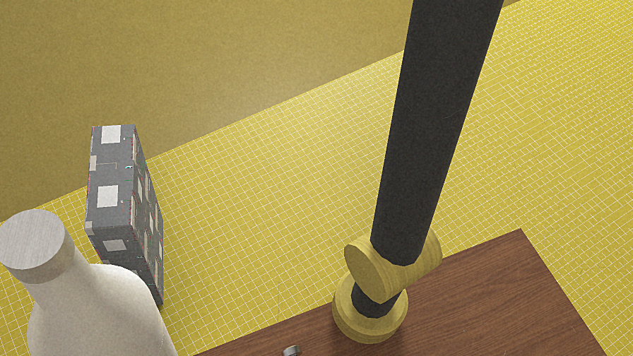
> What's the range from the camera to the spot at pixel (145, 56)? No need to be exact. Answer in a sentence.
The scene depth at the spot at pixel (145, 56) is 1916mm.
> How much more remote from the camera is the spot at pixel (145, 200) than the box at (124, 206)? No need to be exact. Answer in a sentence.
The spot at pixel (145, 200) is more remote from the camera than the box at (124, 206) by 69mm.
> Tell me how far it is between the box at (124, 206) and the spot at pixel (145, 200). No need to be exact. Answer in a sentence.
The vector from the box at (124, 206) to the spot at pixel (145, 200) has a length of 69mm.
